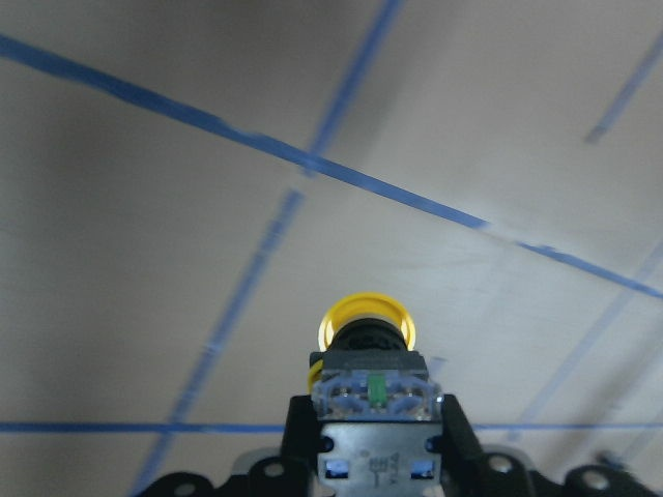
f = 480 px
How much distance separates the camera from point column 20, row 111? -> 23 cm.
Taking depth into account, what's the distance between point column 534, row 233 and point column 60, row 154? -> 39 cm.
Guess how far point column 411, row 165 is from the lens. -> 35 cm.
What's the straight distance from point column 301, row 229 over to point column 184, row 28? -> 15 cm.
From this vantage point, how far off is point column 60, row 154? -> 25 cm.
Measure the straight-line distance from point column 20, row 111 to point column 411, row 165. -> 24 cm.
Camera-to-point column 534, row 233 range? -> 45 cm.
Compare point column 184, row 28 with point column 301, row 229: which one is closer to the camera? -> Point column 184, row 28.
